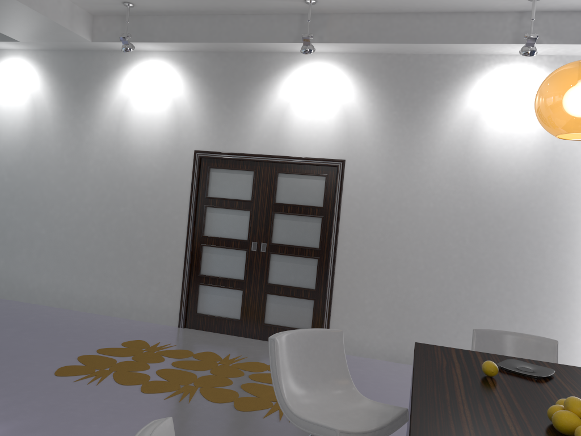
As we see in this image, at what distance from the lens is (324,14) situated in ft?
16.9

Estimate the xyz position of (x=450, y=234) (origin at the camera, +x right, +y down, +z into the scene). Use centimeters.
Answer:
(162, 16, 509)

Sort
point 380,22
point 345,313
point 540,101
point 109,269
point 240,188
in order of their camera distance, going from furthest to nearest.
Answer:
1. point 109,269
2. point 240,188
3. point 345,313
4. point 380,22
5. point 540,101

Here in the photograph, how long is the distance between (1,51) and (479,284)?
21.2ft

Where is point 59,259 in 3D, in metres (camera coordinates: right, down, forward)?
(-2.88, 0.52, 6.26)

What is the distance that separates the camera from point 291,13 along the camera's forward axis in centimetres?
521

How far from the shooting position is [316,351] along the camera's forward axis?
2.77 metres

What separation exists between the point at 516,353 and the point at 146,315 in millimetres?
4165

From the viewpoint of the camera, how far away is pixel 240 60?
5697 mm

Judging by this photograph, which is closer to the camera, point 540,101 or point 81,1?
point 540,101

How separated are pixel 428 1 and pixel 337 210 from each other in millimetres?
2194

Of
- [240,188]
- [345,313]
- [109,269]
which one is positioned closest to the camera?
[345,313]

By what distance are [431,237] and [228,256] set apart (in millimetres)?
2235

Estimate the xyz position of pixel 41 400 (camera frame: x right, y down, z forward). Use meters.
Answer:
(-1.70, 1.25, 3.45)

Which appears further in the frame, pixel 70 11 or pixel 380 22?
pixel 70 11

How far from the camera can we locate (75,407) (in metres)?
3.38

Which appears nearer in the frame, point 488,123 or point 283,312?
point 488,123

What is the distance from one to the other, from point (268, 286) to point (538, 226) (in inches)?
111

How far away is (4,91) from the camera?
256 inches

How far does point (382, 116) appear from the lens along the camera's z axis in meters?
5.28

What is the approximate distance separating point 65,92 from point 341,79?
346 centimetres

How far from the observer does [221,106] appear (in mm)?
5742

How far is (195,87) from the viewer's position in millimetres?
5831
